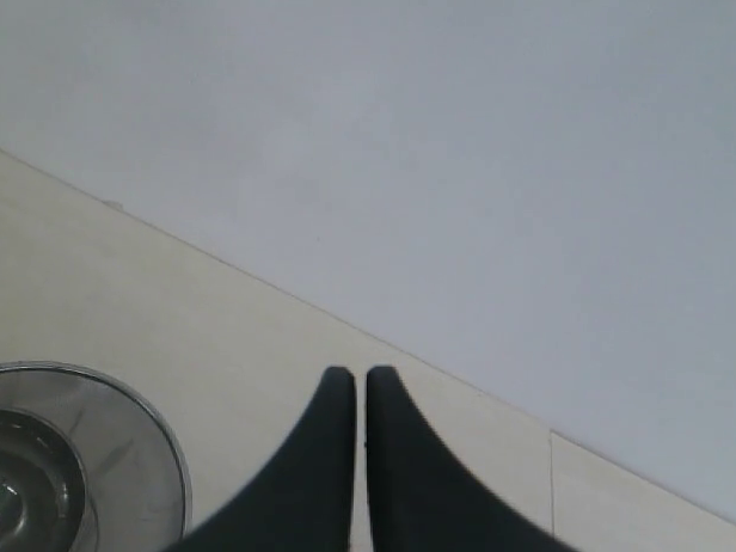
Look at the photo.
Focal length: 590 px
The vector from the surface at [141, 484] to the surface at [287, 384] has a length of eighteen centimetres.
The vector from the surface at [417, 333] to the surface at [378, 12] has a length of thirty-seven centimetres.
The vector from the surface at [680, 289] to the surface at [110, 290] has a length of fifty-six centimetres.
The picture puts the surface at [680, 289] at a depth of fifty-six centimetres.
